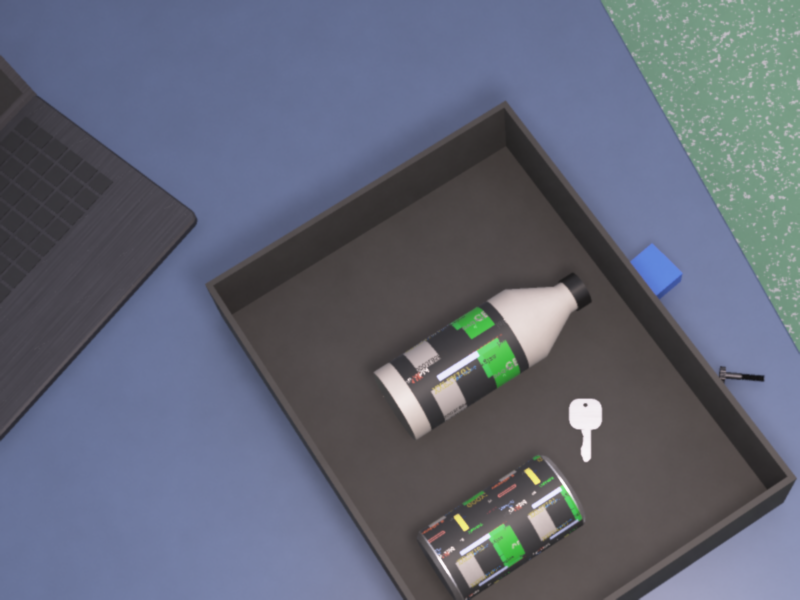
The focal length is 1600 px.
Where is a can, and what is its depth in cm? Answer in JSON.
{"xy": [501, 528], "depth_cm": 124.1}
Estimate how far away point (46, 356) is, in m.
1.387
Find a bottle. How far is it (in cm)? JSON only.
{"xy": [477, 353], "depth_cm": 129.6}
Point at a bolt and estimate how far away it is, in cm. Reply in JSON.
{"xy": [738, 376], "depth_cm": 133.1}
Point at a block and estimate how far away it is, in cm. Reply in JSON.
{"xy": [657, 270], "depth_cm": 136.2}
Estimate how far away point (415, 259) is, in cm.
140.1
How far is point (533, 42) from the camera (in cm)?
147.5
